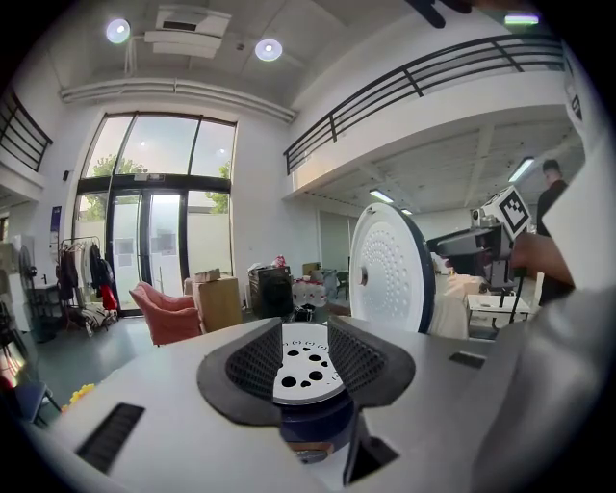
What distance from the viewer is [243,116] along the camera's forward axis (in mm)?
2901

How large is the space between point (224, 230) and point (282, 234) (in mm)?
1345

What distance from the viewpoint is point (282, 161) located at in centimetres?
355.6

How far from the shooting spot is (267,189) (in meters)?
3.307

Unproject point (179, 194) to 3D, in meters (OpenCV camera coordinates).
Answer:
(-2.597, -1.096, 2.333)

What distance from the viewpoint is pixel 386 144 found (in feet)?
5.050

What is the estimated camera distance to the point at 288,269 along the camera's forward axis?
2.548 m

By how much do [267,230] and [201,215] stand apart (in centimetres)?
148.3

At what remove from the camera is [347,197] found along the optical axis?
4.446 m

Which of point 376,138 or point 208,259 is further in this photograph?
point 208,259

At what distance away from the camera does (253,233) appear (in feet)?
10.209

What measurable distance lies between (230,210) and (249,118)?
2652 millimetres

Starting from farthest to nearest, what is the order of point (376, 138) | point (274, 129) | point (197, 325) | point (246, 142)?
point (274, 129), point (246, 142), point (376, 138), point (197, 325)

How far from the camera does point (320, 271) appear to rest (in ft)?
12.318

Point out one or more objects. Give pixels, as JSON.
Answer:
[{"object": "tall windows", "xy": [159, 207]}]

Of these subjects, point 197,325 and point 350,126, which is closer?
point 197,325

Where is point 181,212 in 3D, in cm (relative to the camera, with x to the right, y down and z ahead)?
(-251.2, -70.7, 236.8)

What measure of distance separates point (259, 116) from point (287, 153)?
1422 millimetres
